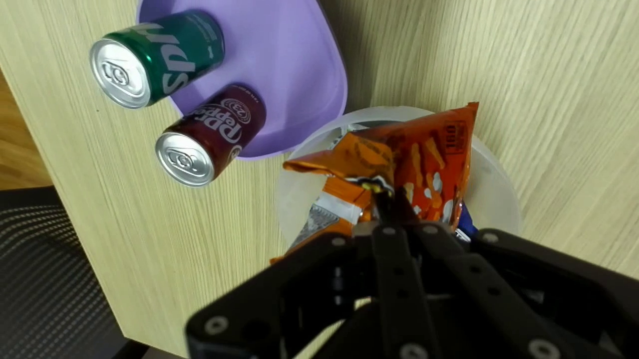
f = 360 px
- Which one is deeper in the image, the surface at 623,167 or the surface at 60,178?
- The surface at 60,178.
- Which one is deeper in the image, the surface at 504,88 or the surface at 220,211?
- The surface at 220,211.
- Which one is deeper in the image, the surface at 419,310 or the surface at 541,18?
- The surface at 541,18.
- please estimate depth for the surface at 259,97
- Around 36.9 cm.
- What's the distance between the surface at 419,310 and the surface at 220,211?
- Around 43.8 cm.
